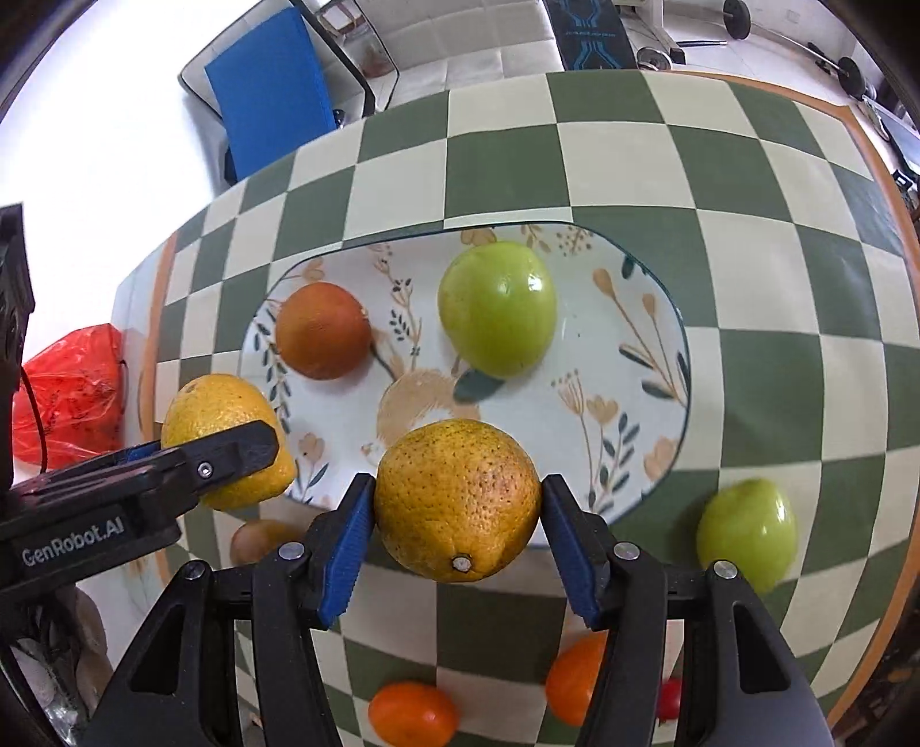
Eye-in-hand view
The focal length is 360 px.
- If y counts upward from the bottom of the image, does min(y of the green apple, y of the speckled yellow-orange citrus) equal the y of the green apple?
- no
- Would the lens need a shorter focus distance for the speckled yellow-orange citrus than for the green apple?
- yes
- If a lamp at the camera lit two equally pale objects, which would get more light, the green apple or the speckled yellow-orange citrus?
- the speckled yellow-orange citrus
